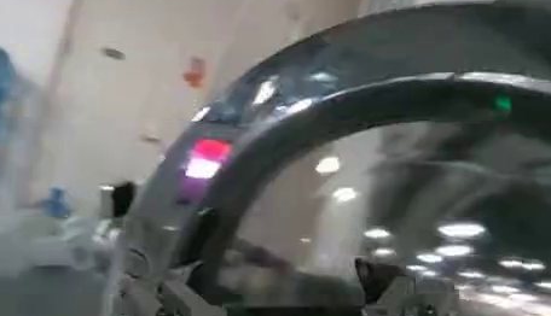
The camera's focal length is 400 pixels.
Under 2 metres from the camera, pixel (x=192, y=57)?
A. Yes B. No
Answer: B
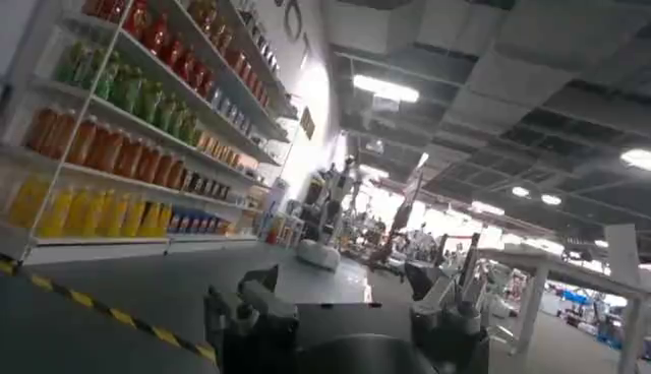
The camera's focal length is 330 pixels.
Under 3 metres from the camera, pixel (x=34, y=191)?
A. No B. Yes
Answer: B
